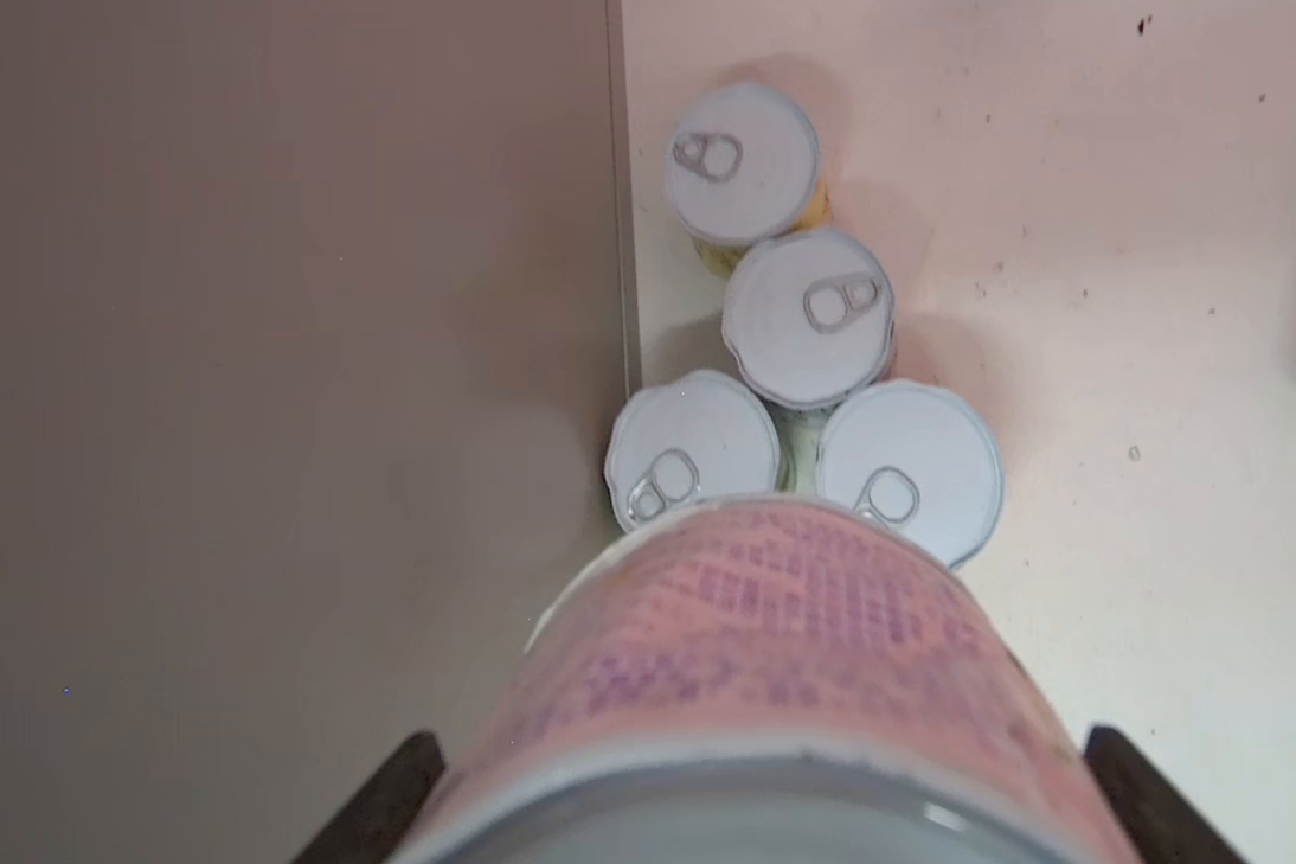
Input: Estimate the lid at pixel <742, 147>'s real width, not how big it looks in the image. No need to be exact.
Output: roughly 0.07 m
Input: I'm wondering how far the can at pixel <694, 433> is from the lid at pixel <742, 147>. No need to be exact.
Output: roughly 0.12 m
